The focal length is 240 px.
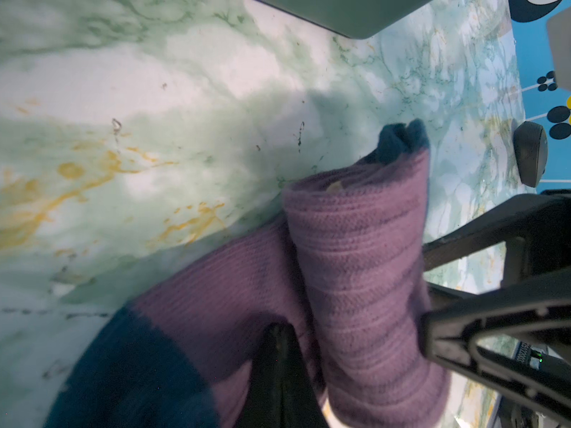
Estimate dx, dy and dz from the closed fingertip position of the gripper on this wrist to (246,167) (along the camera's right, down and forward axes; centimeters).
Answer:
(-1.3, -6.3, 0.0)

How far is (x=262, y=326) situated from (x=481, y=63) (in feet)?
1.28

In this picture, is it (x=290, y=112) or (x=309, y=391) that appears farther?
(x=290, y=112)

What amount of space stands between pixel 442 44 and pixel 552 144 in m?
0.42

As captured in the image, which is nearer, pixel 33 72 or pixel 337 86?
pixel 33 72

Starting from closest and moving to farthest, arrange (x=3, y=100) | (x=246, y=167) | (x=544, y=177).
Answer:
1. (x=3, y=100)
2. (x=246, y=167)
3. (x=544, y=177)

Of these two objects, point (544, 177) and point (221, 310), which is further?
point (544, 177)

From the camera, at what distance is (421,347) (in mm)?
85

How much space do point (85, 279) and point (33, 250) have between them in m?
0.01

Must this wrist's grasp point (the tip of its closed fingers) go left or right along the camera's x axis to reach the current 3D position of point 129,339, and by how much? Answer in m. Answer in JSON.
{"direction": "left", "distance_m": 0.041}

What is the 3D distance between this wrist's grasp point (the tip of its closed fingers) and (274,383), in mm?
30

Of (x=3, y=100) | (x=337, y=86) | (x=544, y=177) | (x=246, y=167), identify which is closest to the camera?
(x=3, y=100)

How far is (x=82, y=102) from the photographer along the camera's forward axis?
6.6 cm

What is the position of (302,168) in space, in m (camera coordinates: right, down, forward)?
(0.008, -0.021, 0.115)

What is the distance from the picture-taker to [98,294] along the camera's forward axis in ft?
0.23

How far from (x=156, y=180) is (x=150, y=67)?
0.04 m

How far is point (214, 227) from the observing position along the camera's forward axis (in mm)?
89

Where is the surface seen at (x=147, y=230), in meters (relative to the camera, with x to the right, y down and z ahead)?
(-0.044, 0.005, 0.076)

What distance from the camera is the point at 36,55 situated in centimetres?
6.0

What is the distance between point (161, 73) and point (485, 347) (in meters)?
0.14

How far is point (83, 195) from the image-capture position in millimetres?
66

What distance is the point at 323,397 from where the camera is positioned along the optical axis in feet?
0.34

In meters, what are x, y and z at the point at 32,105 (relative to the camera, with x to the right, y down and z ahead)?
(-0.067, -0.027, 0.060)

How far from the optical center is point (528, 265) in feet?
0.37

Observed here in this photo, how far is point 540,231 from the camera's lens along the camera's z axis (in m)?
0.11

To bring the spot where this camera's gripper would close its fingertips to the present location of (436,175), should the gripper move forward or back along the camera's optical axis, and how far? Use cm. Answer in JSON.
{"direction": "forward", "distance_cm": 10.5}
